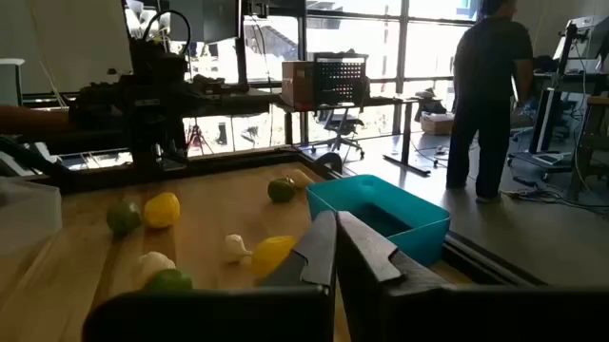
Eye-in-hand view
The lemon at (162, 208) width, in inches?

2.0 inches or so.

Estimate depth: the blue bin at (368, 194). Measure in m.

The camera is 0.523 metres from the blue bin at (368, 194).

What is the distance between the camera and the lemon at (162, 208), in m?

That's 0.480 metres.

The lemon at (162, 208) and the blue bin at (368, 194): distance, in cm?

It comes to 33.3 centimetres.

